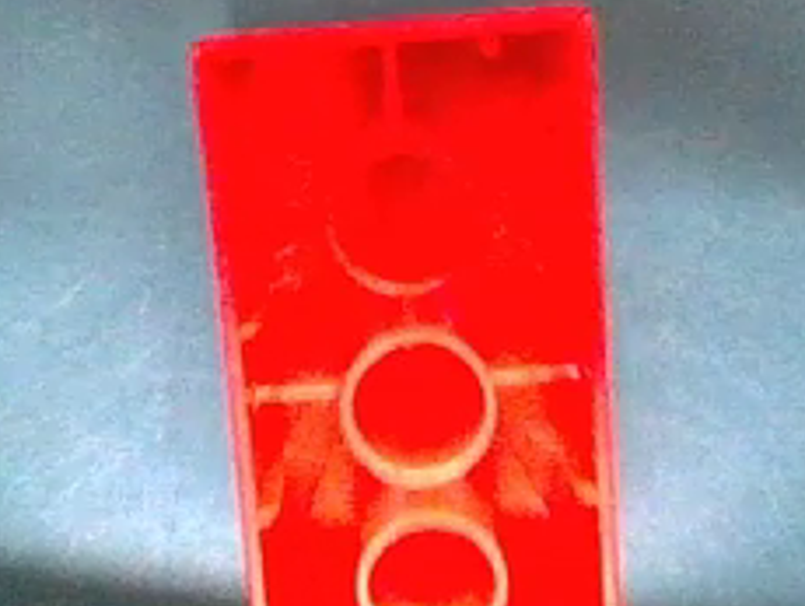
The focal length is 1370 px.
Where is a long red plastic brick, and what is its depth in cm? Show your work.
Pixel: (400, 169)
Opposite edges: (231, 409), (608, 382)
Size in pixels = √((608 − 231)² + (409 − 382)²) = 378 px
Actual size ≈ 3.1 cm
Distance = focal length × actual size ÷ size in pixels = 1370 × 3.1 ÷ 378 = 11.2 cm
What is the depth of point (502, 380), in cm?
11.3
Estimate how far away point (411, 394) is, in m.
0.113
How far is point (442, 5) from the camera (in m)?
0.129
